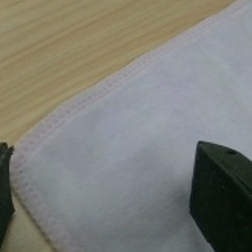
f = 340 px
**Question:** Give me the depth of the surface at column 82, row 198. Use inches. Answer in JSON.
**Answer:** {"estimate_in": 3.9}

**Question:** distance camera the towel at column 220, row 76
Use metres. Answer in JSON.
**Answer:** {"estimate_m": 0.163}

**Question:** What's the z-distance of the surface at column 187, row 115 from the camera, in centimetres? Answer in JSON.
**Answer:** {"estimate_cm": 14.6}

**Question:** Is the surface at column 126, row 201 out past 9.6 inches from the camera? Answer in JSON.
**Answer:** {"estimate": false}

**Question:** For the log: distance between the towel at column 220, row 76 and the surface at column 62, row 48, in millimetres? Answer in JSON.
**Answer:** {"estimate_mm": 73}

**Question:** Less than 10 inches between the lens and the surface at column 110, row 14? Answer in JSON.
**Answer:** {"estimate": true}

